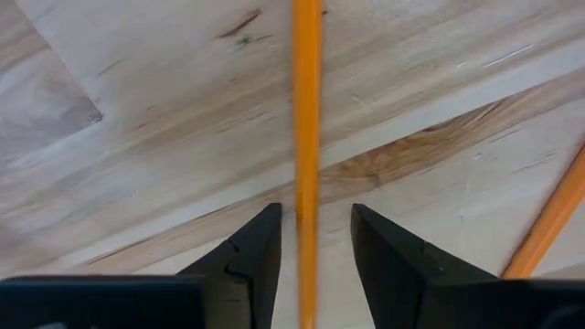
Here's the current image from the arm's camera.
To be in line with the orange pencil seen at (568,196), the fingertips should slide 9cm to the right.
